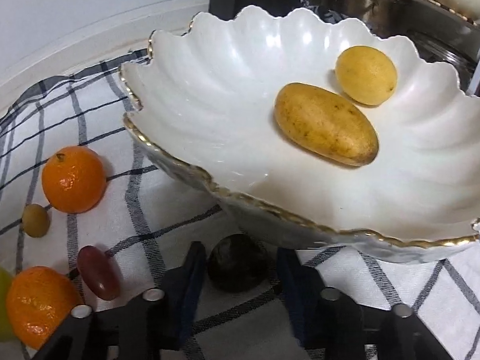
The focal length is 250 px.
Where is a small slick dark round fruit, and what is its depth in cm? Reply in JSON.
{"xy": [238, 266], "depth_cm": 10.7}
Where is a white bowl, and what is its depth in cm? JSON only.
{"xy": [433, 186], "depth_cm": 13.7}
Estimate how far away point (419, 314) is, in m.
0.10
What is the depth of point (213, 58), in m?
0.21
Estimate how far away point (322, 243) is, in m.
0.07
